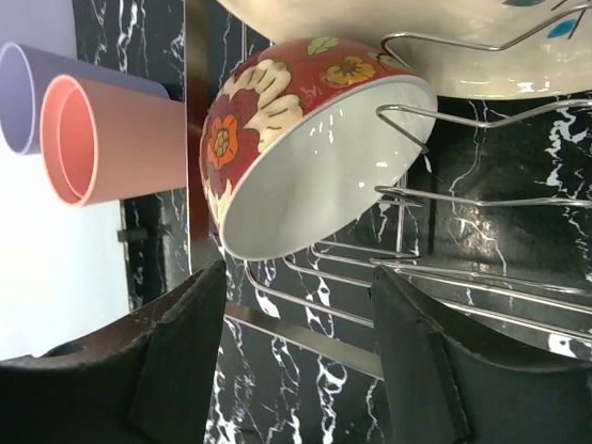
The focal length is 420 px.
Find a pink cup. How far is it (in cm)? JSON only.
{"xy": [113, 141], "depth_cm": 25.7}
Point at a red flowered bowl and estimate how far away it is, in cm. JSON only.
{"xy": [275, 139], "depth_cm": 14.3}
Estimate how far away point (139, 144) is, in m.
0.274
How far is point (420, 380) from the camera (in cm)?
8.9
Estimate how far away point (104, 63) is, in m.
0.483
